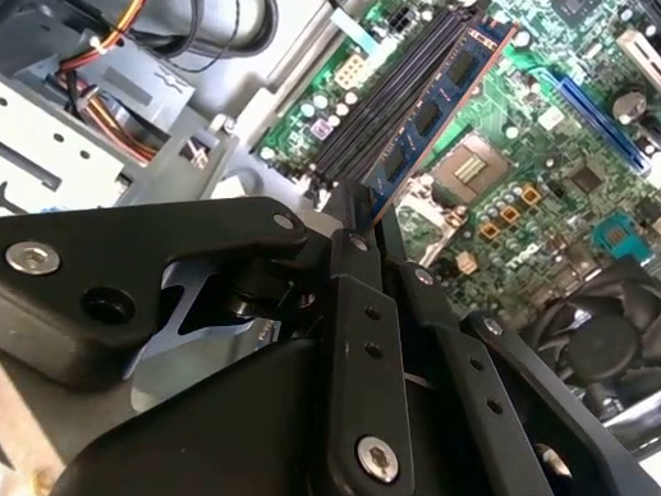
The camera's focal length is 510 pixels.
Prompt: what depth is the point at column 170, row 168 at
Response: 10.5 inches

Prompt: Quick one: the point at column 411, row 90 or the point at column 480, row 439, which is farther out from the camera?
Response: the point at column 411, row 90

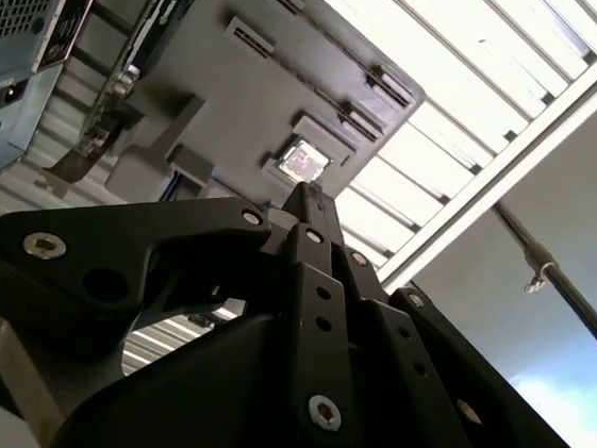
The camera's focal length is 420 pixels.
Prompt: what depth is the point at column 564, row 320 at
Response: 52.3 inches

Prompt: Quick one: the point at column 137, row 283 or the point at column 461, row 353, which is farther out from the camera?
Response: the point at column 461, row 353

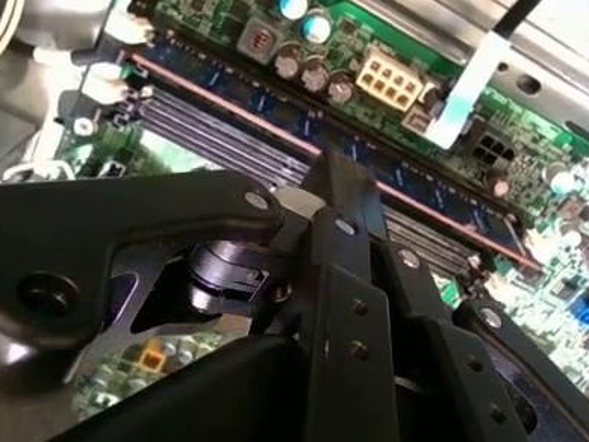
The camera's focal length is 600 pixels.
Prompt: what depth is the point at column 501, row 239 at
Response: 7.3 inches

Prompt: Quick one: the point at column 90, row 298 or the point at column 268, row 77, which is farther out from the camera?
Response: the point at column 268, row 77

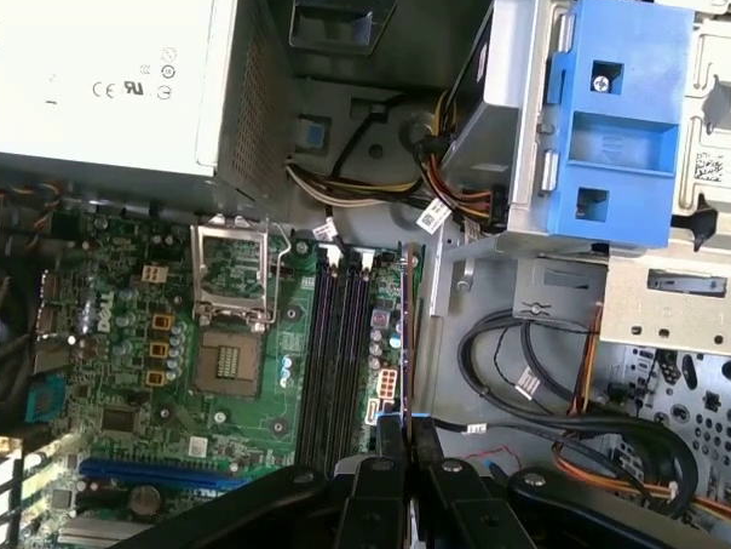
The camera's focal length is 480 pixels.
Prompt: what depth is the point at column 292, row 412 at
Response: 12.3 inches

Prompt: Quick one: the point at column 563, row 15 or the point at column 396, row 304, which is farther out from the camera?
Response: the point at column 396, row 304

